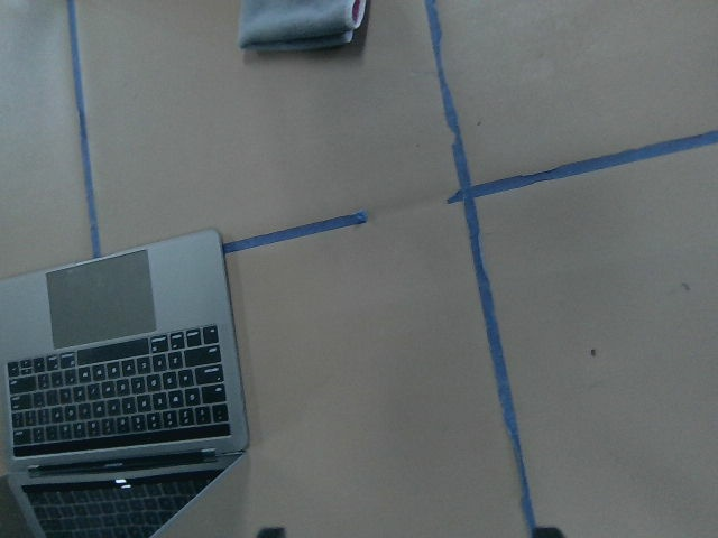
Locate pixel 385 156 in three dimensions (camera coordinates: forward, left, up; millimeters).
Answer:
(466, -22, 100)

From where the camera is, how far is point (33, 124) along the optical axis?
60.4cm

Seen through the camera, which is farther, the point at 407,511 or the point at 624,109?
the point at 407,511

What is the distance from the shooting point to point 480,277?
0.432 m

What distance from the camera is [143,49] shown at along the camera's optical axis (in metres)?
0.562

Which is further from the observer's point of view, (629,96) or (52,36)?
(52,36)

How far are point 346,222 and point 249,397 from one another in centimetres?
18.8

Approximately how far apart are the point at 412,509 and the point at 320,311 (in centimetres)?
18.6

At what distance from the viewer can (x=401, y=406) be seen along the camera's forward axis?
1.458 ft

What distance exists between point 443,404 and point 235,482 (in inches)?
8.42

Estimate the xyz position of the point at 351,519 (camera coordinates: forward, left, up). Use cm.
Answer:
(45.0, 0.8, -21.9)

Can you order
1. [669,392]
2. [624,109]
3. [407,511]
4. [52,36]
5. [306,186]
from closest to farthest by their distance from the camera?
1. [669,392]
2. [624,109]
3. [407,511]
4. [306,186]
5. [52,36]

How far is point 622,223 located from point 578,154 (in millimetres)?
65

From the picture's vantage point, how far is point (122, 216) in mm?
553

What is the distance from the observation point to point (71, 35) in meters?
0.597

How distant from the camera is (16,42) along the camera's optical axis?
2.048 ft

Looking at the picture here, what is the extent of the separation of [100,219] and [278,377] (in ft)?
0.884

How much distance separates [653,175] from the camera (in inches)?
15.67

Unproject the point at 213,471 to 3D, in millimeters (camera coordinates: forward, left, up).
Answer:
(480, 136, -189)

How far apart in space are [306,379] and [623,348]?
26.4cm

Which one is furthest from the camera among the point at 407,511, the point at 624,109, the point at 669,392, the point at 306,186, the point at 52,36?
the point at 52,36

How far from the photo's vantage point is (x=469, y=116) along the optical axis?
0.446 meters
